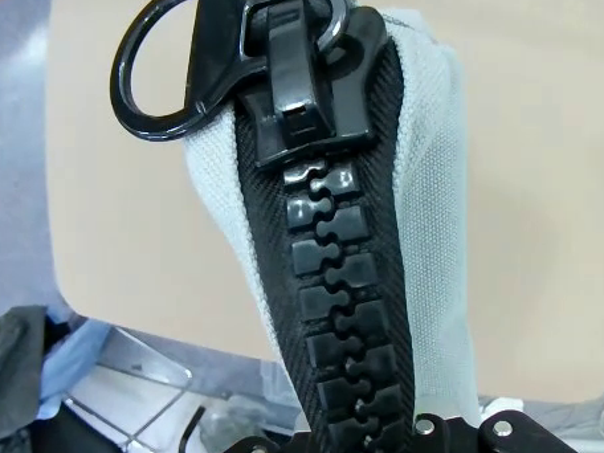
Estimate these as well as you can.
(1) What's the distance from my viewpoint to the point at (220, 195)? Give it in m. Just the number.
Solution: 0.093
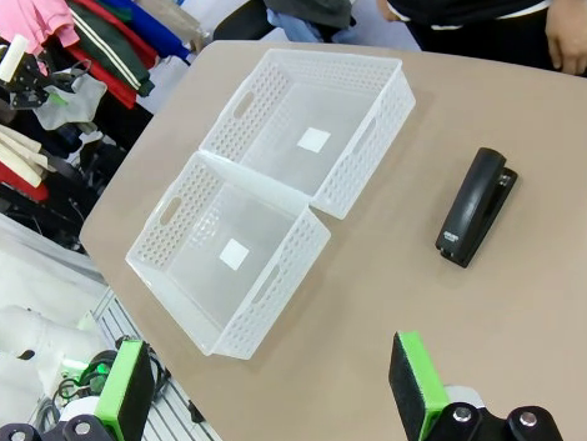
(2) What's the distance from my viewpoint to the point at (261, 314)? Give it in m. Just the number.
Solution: 0.534
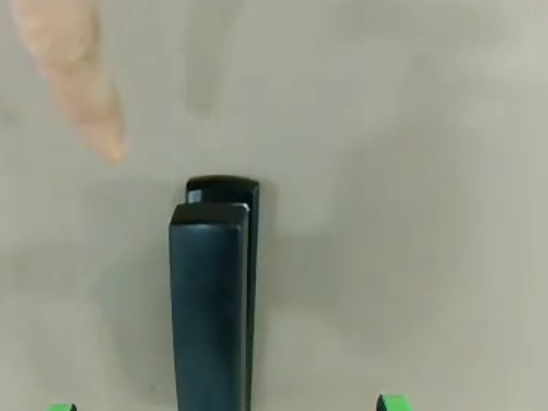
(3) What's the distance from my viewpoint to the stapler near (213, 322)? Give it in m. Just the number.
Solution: 0.206
